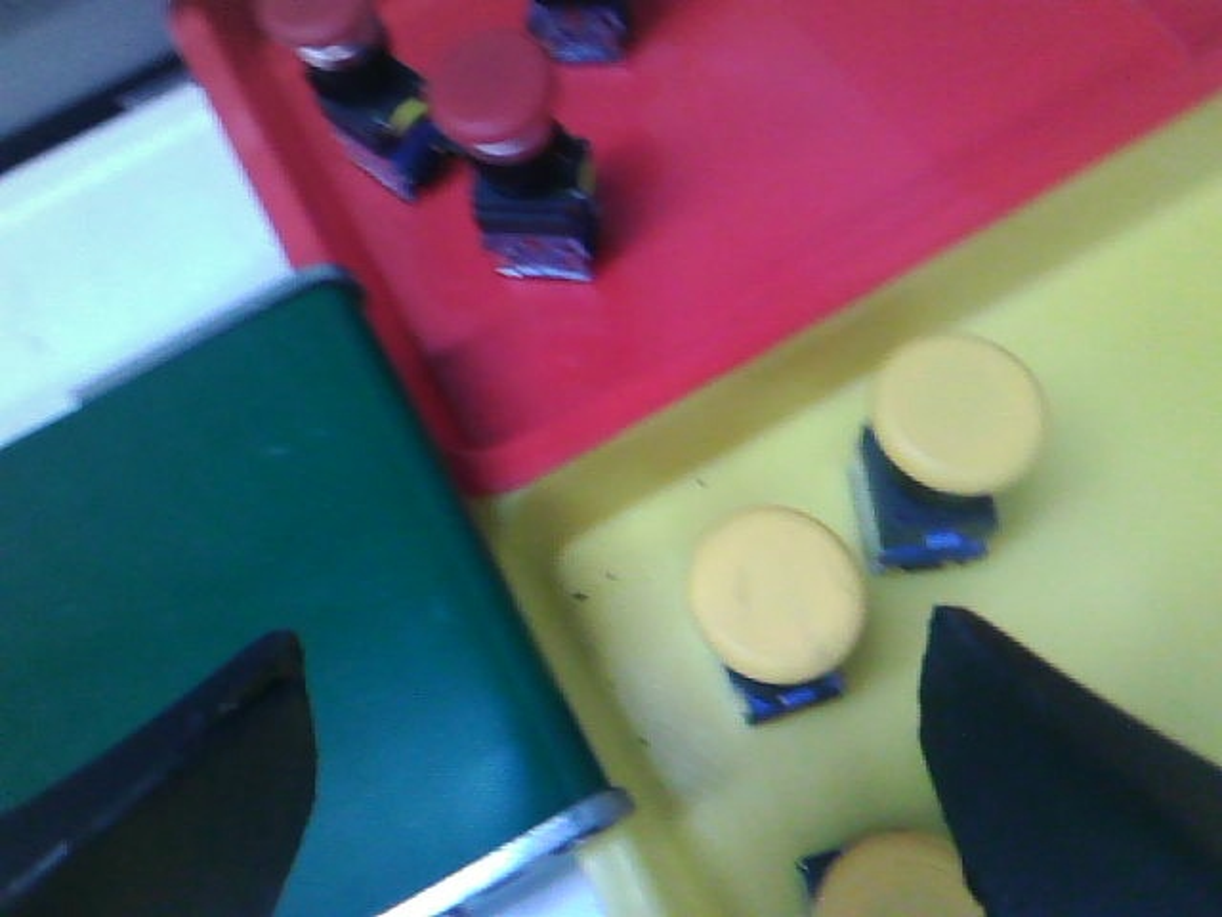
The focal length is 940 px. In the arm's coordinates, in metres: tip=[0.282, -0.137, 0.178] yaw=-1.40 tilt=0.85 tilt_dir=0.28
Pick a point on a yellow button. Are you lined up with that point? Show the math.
Yellow button: at (774, 591)
Where the gripper would land if lowered vertically: (706, 826)
Gap right in the picture ~ 0.022 m
Gap up in the picture ~ 0.039 m
Picture right, in the arm's axes = (cos(yaw), sin(yaw)) = (cos(-1.40), sin(-1.40)) = (0.170, -0.985)
Picture up, in the arm's axes = (-sin(yaw), cos(yaw)) = (0.985, 0.170)
Move = gap right * picture right + gap up * picture up = 0.022 * (0.170, -0.985) + 0.039 * (0.985, 0.170) = (0.042, -0.015) m
New position = tip + move = (0.282, -0.137) + (0.042, -0.015) = (0.324, -0.152) m
Length of the move = sqrt(0.042**2 + (-0.015)**2) = 0.045 m
Lined up (within 0.02 m)? 0.045 >= 0.02, so no
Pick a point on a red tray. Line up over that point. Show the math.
Red tray: at (795, 148)
Where the gripper would land if lowered vertically: (706, 826)
Gap right in the picture ~ 0.047 m
Gap up in the picture ~ 0.220 m
Picture right, in the arm's axes = (cos(yaw), sin(yaw)) = (cos(-1.40), sin(-1.40)) = (0.170, -0.985)
Picture up, in the arm's axes = (-sin(yaw), cos(yaw)) = (0.985, 0.170)
Move = gap right * picture right + gap up * picture up = 0.047 * (0.170, -0.985) + 0.220 * (0.985, 0.170) = (0.225, -0.009) m
New position = tip + move = (0.282, -0.137) + (0.225, -0.009) = (0.507, -0.146) m
Length of the move = sqrt(0.225**2 + (-0.009)**2) = 0.225 m
Lined up before the move (within 0.02 m)? 0.225 >= 0.02, so no
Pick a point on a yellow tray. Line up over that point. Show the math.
Yellow tray: at (1096, 281)
Where the gripper would land if lowered vertically: (706, 826)
Gap right in the picture ~ 0.136 m
Gap up in the picture ~ 0.157 m
Picture right, in the arm's axes = (cos(yaw), sin(yaw)) = (cos(-1.40), sin(-1.40)) = (0.170, -0.985)
Picture up, in the arm's axes = (-sin(yaw), cos(yaw)) = (0.985, 0.170)
Move = gap right * picture right + gap up * picture up = 0.136 * (0.170, -0.985) + 0.157 * (0.985, 0.170) = (0.178, -0.107) m
New position = tip + move = (0.282, -0.137) + (0.178, -0.107) = (0.460, -0.244) m
Length of the move = sqrt(0.178**2 + (-0.107)**2) = 0.208 m
Lined up before the move (within 0.02 m)? 0.208 >= 0.02, so no
